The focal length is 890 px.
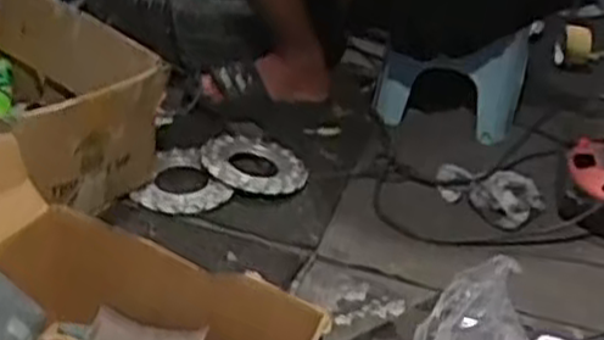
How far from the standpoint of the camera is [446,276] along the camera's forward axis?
118.2cm

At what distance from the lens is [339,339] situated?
1107mm

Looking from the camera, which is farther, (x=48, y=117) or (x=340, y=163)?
(x=340, y=163)

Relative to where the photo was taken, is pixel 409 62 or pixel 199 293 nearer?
pixel 199 293

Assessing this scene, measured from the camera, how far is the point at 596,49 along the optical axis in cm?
171.0

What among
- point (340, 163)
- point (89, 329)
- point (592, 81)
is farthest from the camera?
point (592, 81)

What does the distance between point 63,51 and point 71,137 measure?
0.274 metres

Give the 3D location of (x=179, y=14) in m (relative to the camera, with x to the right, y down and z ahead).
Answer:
(-0.211, -0.268, 1.518)

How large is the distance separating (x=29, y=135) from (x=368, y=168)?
53.6cm

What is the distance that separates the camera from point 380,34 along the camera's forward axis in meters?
1.677

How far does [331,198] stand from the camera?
133.2 cm

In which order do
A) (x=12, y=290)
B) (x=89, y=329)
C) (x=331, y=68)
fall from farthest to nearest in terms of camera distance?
(x=331, y=68) → (x=89, y=329) → (x=12, y=290)

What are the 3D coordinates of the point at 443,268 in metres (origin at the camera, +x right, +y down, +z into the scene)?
(0.191, 0.132, 1.197)

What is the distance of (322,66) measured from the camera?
58.92 inches

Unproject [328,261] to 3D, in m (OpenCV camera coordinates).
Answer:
(0.036, 0.127, 1.236)

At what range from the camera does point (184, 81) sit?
1.490 metres

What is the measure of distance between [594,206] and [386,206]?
0.296 meters

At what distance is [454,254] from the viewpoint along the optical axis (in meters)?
1.241

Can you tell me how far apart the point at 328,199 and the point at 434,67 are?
306 millimetres

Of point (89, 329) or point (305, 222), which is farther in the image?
point (305, 222)

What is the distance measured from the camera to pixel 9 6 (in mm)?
1388

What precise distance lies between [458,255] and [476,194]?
135mm

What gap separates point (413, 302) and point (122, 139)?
442 mm
